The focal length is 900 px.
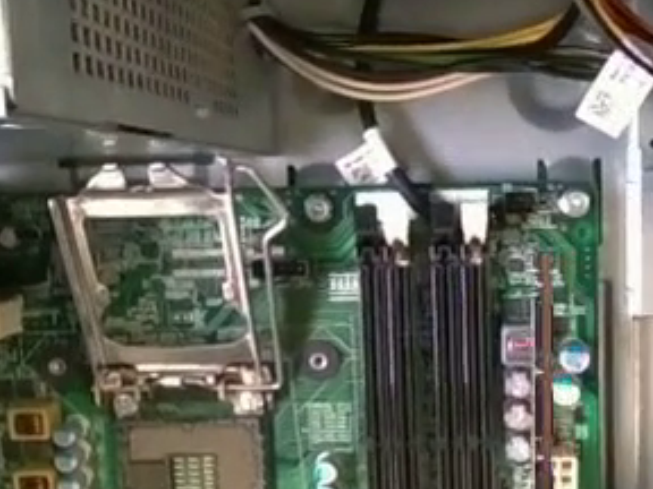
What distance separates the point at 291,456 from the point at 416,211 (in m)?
0.081

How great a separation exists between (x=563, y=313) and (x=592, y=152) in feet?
0.156

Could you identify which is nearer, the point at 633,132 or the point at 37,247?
the point at 633,132

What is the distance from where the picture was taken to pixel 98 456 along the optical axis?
27.0cm

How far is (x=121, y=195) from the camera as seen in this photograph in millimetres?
238

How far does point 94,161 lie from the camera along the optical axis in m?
0.242

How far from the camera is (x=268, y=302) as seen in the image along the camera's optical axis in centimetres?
25.1

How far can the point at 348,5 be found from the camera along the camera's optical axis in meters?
0.260

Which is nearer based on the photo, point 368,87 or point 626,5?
point 626,5

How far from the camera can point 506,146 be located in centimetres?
25.7

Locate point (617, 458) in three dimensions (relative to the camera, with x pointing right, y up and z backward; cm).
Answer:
(8.7, -6.5, -25.8)

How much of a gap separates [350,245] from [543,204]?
0.055m

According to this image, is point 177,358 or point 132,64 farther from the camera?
point 177,358

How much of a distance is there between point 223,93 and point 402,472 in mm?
115

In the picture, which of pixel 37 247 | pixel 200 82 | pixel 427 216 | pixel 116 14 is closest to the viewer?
pixel 116 14

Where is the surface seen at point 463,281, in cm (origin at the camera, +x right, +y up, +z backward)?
(3.8, -1.0, -24.6)

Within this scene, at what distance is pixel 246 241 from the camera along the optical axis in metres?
0.245

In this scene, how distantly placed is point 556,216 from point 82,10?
14.9 centimetres

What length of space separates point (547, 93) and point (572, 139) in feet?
0.049

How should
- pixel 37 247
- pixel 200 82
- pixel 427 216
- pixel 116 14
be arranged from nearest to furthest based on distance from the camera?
pixel 116 14 < pixel 200 82 < pixel 427 216 < pixel 37 247

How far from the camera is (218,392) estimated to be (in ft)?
0.852

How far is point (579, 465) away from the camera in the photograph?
0.246m

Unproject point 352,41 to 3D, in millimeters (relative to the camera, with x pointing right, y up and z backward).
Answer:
(8, 55, -247)
